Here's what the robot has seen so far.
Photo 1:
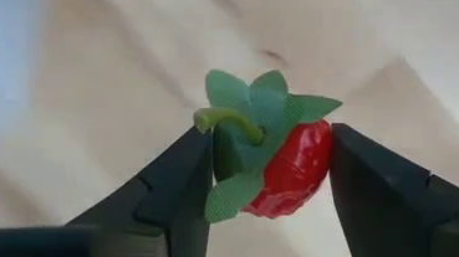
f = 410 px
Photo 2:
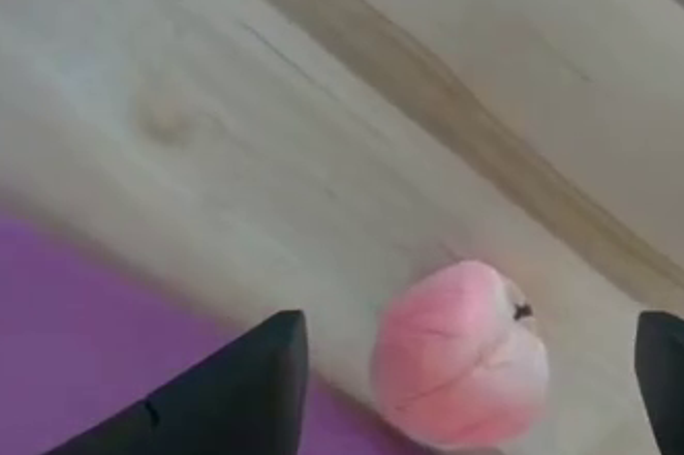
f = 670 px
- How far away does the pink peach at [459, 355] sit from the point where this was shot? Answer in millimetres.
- 116 mm.
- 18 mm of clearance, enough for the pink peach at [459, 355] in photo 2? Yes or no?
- No.
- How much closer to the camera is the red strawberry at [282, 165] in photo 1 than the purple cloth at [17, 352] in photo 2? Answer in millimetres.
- 53 mm.
